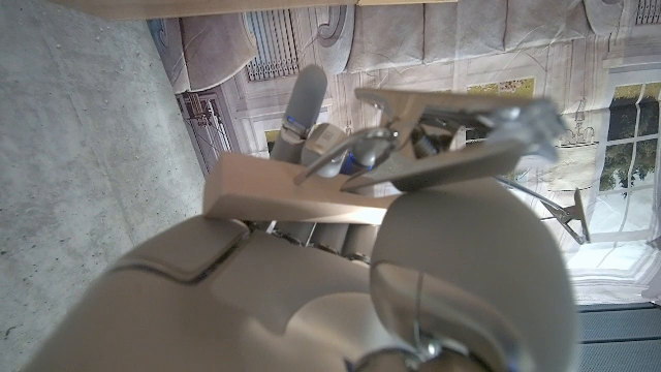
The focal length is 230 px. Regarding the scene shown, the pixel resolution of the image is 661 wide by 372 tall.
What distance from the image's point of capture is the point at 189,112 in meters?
0.607

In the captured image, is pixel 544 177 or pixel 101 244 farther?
pixel 544 177

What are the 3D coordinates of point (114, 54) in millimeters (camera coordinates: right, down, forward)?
(-502, -294, 522)

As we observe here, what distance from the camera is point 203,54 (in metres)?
0.554

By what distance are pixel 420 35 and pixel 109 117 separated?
72.8cm

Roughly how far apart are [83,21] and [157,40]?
0.401 feet

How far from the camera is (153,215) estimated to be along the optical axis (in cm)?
61.1

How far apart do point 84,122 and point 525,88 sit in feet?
3.193

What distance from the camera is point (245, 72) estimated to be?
23.20 inches

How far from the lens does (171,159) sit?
2.265 ft

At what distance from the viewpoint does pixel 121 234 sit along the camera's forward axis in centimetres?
51.7

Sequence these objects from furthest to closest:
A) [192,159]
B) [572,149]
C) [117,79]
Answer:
[192,159] → [572,149] → [117,79]

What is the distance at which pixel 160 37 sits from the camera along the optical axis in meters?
0.547

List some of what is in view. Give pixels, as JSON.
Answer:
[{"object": "metal clip", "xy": [453, 134]}, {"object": "stick", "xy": [300, 196]}]

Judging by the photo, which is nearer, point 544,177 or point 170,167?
point 544,177

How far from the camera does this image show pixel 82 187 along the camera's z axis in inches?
17.42

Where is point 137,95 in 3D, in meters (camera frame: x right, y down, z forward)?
(-0.498, -0.230, 0.580)

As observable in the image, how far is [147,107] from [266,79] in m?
0.325
